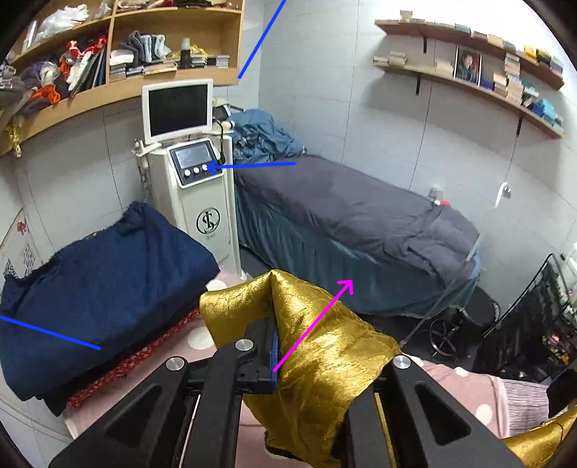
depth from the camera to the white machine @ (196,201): 42.6 inches
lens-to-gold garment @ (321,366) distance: 2.6 inches
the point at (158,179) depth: 39.4 inches
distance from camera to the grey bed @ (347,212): 42.4 inches
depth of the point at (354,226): 38.4 inches
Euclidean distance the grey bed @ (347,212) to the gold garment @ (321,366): 41.6 inches
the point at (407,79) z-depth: 42.7 inches
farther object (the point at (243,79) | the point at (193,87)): The point at (243,79)
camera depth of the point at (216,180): 43.4 inches
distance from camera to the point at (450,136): 40.7 inches
